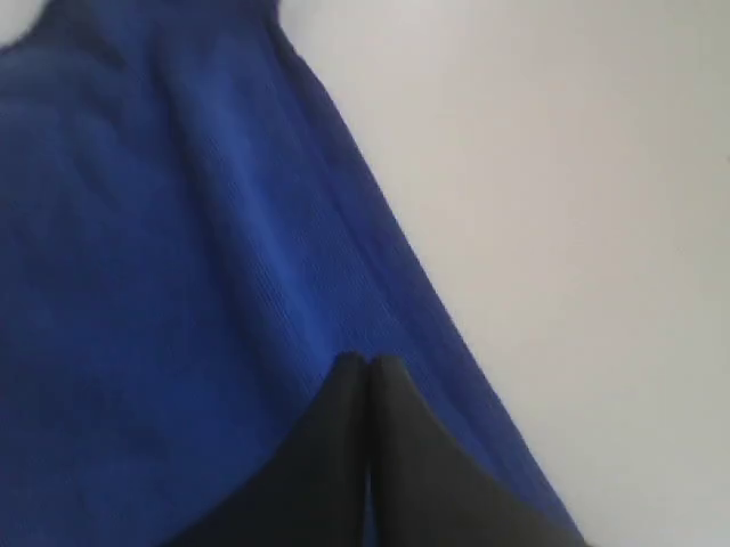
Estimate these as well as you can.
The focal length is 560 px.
Operator: Is pixel (584, 203) less than 10 centimeters away from where the picture was taken? Return a boolean.
Robot: false
Operator: dist pixel (503, 173) to pixel (587, 463)?
Robot: about 10.5 centimeters
Operator: Say the depth of pixel (454, 41).
Robot: about 22.3 centimeters
